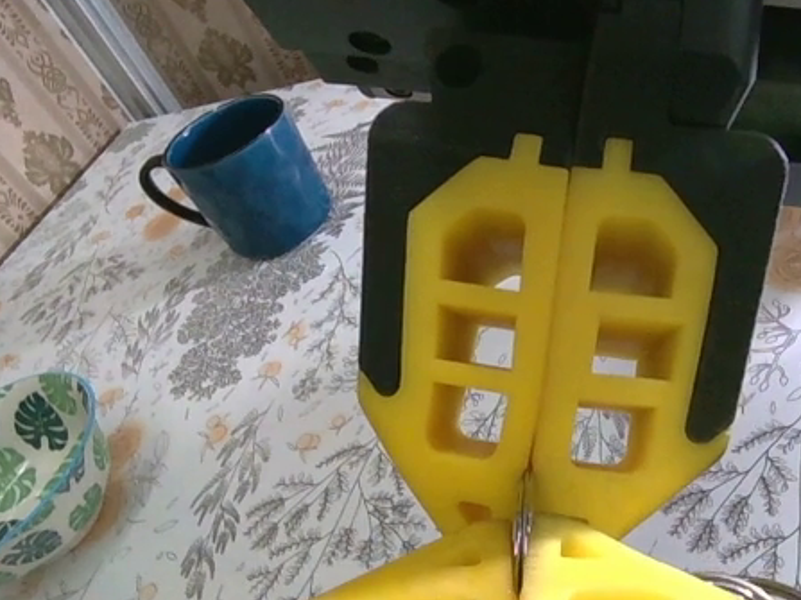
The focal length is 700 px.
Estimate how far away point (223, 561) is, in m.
0.33
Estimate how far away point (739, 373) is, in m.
0.09
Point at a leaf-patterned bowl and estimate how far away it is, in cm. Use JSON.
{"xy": [17, 464], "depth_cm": 39.2}
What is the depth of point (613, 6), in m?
0.09
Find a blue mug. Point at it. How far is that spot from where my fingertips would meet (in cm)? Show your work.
Where the fingertips would meet: at (519, 555), depth ≈ 9.4 cm
Blue mug: at (239, 160), depth ≈ 44.0 cm
Ahead = object depth − fingertip depth = 44.0 − 9.4 = 34.6 cm
Right of the fingertips ≈ -17.1 cm
Down from the fingertips ≈ -12.3 cm
Total distance = √(ahead² + right² + down²) = √(34.6² + (-17.1)² + (-12.3)²) = 40.5 cm
